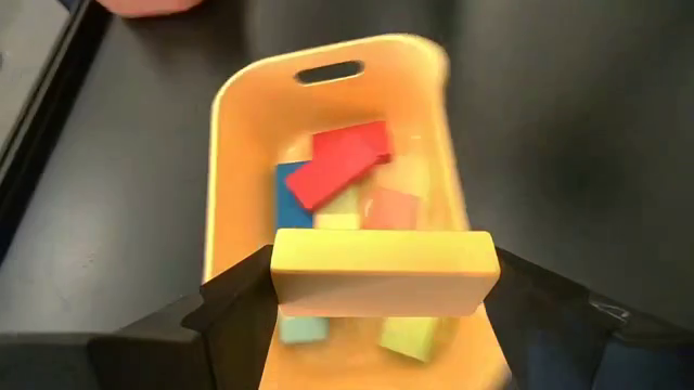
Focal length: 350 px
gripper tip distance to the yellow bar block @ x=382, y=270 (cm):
1.7
